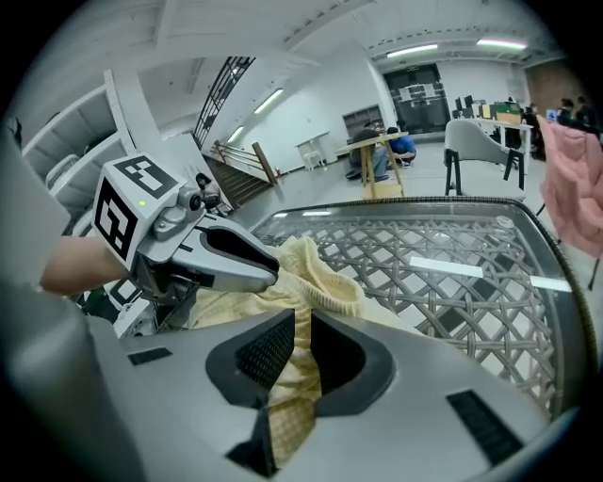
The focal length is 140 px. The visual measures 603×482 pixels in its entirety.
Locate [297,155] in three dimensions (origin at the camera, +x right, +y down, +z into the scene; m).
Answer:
(-0.154, -2.561, 3.904)

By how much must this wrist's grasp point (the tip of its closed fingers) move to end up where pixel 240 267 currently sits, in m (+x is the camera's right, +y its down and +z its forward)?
(-0.051, -0.028, 0.021)

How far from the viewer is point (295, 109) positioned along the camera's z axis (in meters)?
3.05

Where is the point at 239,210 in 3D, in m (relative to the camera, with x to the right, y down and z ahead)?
(-1.482, -0.730, 3.184)

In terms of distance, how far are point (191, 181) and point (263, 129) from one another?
2.94 metres

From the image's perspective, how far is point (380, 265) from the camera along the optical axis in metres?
0.17

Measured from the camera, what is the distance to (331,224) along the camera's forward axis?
292 mm

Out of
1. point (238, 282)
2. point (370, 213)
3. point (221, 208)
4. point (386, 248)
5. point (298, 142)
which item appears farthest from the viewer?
point (298, 142)

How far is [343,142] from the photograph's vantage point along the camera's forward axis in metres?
3.02

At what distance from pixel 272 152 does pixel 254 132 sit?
1013 millimetres

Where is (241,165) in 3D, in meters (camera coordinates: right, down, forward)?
(-1.978, -2.480, 4.132)

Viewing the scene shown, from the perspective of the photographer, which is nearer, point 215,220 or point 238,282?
point 238,282

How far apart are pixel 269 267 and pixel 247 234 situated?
5.2 centimetres

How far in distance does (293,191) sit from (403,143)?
228.2 centimetres

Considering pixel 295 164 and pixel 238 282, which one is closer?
pixel 238 282

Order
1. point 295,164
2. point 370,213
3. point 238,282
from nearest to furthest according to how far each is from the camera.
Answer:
point 238,282
point 370,213
point 295,164

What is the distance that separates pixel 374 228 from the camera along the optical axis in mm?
228

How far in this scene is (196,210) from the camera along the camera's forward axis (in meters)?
0.14

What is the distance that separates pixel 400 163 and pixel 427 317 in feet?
10.26

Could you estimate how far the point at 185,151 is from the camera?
7.209 ft

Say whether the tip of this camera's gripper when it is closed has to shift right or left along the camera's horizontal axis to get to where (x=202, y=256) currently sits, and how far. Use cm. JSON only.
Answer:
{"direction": "left", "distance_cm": 8.2}

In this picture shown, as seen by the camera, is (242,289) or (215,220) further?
(215,220)

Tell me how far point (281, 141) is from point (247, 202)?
2245 mm

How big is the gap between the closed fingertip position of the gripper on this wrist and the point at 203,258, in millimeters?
89

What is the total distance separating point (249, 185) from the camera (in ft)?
12.01

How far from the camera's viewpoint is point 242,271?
0.414 ft
